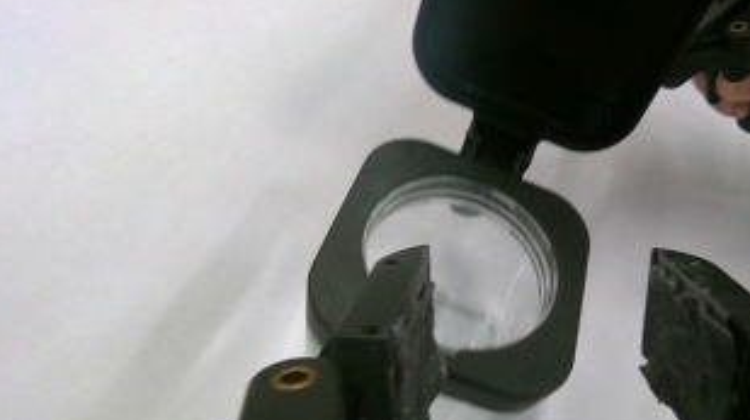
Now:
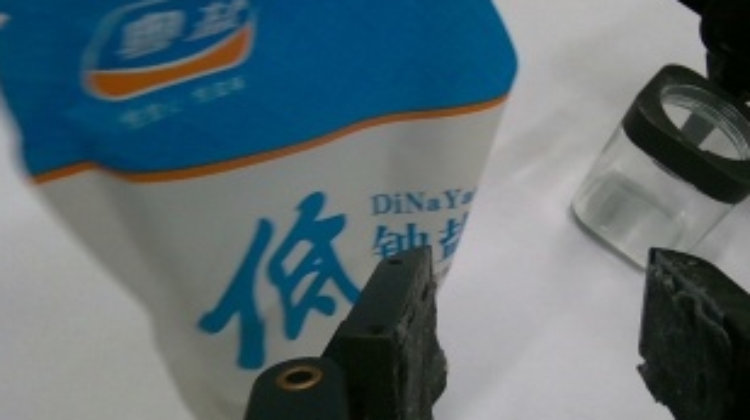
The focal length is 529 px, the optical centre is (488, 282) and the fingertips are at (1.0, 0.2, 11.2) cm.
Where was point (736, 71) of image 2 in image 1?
[504, 122]
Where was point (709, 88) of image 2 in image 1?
[469, 162]
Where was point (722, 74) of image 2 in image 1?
[477, 132]
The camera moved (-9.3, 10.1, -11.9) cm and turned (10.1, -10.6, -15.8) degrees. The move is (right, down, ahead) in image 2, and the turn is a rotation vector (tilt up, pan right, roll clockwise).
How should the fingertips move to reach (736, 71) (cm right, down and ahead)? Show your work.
Same point in image 1: (504, 122)
Lens distortion: small
Without the rotation = (504, 122) rotated by (-10.1, 10.6, 15.8) degrees = (631, 239)
Shift in y = 239 − 71 = 168 px
Pixels from centre = 239 − 282 = -43 px
Depth = (focal length × move down − pixels from centre × move ahead) ÷ shift = (529 × 10.1 − (-43) × (-11.9)) ÷ 168 = (5342.9 − 511.7) ÷ 168 = 4831.2 ÷ 168 = 28.8 cm
Right of the camera ≈ 13.7 cm
Down from the camera ≈ -11.6 cm
Offset = (right, down, depth) − fingertips = (13.7, -11.6, 28.8) − (1.0, 0.2, 11.2) = (12.7, -11.8, 17.6) cm
Between the fingers? no
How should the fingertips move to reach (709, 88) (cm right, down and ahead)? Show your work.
Same point in image 1: (469, 162)
Lens distortion: small
Without the rotation = (469, 162) rotated by (-10.1, 10.6, 15.8) degrees = (586, 268)
Shift in y = 268 − 88 = 180 px
Pixels from centre = 268 − 282 = -14 px
Depth = (focal length × move down − pixels from centre × move ahead) ÷ shift = (529 × 10.1 − (-14) × (-11.9)) ÷ 180 = (5342.9 − 166.6) ÷ 180 = 5176.3 ÷ 180 = 28.8 cm
Right of the camera = (x − centre x) × depth ÷ focal length = (709 − 488) × 28.8 ÷ 529 = 12.0 cm
Down from the camera = (y − centre y) × depth ÷ focal length = (88 − 282) × 28.8 ÷ 529 = -10.6 cm
Offset = (right, down, depth) − fingertips = (12.0, -10.6, 28.8) − (1.0, 0.2, 11.2) = (11.0, -10.8, 17.6) cm
Between the fingers? no
